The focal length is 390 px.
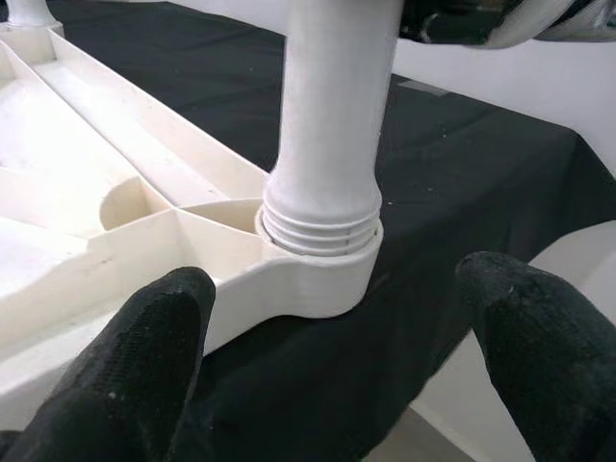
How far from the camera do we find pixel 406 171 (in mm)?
360

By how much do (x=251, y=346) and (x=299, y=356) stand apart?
0.03 meters

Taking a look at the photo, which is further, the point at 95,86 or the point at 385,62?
the point at 95,86

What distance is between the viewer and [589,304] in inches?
2.86

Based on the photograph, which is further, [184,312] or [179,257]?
[179,257]

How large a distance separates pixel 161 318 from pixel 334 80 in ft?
0.37

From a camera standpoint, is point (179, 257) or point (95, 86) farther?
point (95, 86)

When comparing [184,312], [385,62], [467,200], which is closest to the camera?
[184,312]

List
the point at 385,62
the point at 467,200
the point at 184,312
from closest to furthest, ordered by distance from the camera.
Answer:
the point at 184,312 → the point at 385,62 → the point at 467,200

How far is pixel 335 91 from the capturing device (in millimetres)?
150

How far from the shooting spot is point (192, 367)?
0.08 m

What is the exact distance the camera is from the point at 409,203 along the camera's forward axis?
0.32 m

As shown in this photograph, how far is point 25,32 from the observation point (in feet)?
1.46

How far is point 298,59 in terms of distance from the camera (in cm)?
15.0

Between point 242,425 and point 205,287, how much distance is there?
0.12 meters

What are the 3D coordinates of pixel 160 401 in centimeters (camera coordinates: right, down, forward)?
(-2.7, 3.0, 7.0)

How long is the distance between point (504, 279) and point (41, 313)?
7.71 inches

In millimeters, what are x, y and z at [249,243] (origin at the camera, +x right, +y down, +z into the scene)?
(-30, 6, 184)

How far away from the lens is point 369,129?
165 millimetres

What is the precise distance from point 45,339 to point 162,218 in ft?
0.26

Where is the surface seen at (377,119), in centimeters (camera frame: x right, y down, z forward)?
(2.8, -4.8, 16.8)

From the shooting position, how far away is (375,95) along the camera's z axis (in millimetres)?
158

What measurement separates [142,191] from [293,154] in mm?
100
